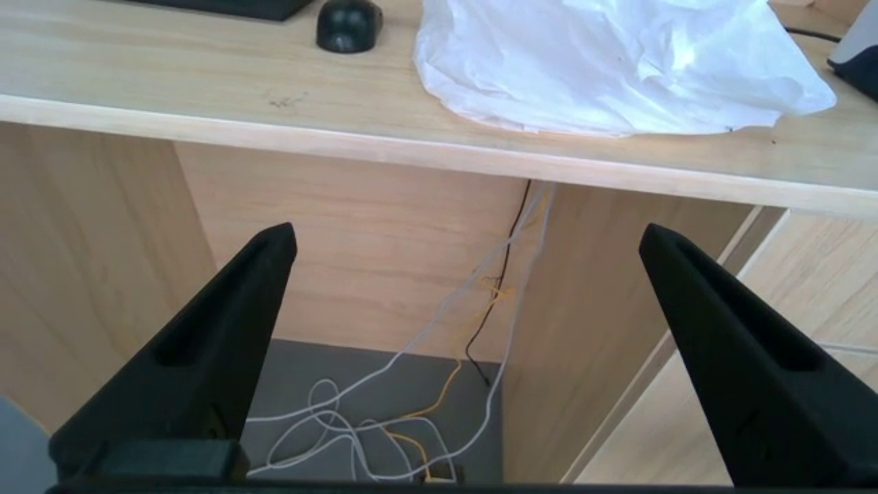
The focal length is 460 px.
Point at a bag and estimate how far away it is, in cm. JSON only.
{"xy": [619, 55], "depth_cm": 25.0}
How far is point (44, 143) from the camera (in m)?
0.589
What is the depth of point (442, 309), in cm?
109.3
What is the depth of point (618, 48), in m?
0.246
